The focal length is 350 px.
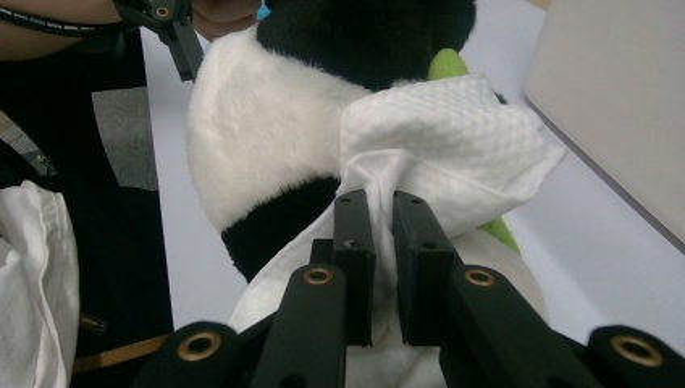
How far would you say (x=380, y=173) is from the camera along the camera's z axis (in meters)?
0.109

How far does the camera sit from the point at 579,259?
23.6 centimetres

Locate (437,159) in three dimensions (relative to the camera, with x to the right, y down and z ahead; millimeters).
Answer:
(29, -10, 106)

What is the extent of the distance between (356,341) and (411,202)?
39 millimetres

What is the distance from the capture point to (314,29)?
140 millimetres

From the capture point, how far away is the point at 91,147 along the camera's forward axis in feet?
1.572

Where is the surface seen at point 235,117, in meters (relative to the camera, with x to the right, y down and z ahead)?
(-0.046, -0.033, 0.150)

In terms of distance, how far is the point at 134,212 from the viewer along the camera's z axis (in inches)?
14.93

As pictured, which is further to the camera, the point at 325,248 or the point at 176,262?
the point at 176,262

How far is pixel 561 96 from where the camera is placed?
11.59 inches

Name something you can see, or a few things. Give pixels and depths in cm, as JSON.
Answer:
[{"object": "white wet wipe", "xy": [453, 136], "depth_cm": 9.8}]

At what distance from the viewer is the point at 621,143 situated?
0.253 meters

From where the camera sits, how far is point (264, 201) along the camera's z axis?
0.434ft

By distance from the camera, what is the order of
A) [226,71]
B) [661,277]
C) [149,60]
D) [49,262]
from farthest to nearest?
[149,60] > [49,262] > [661,277] > [226,71]

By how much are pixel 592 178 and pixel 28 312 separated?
446 millimetres

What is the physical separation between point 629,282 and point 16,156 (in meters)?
1.599

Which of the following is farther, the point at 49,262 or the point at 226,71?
the point at 49,262
